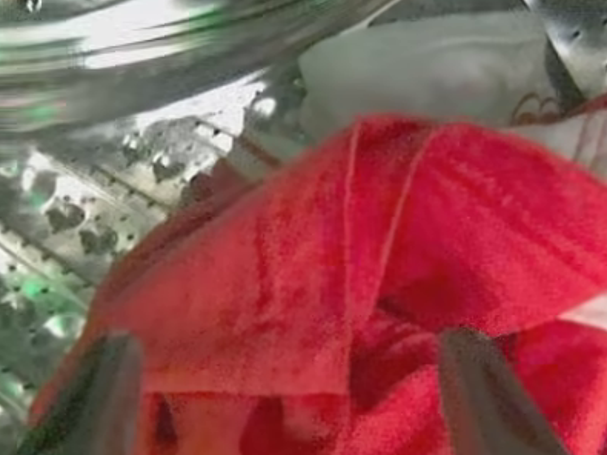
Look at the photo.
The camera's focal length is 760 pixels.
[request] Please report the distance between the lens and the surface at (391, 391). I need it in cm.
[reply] approximately 13.8 cm
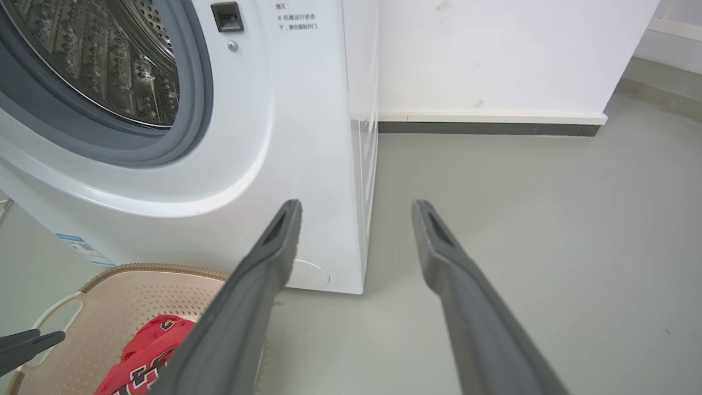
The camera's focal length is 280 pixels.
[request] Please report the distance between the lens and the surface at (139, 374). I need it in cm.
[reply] approximately 35.3 cm
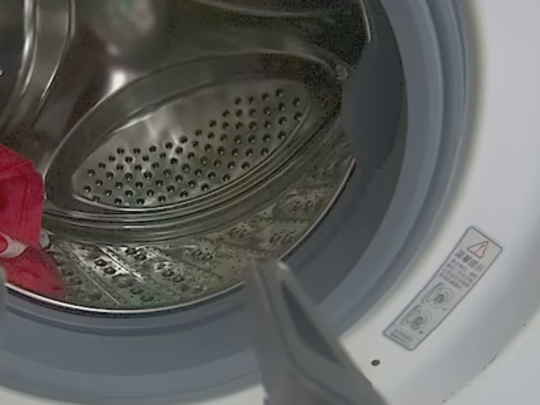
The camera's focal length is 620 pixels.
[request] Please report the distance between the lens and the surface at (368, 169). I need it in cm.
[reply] approximately 38.1 cm
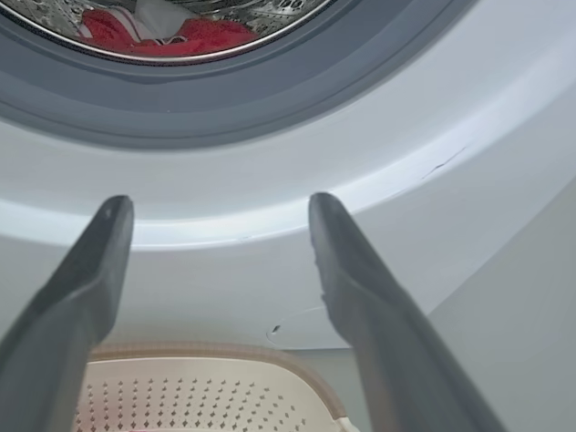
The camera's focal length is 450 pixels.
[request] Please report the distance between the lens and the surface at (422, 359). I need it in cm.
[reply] approximately 7.0 cm
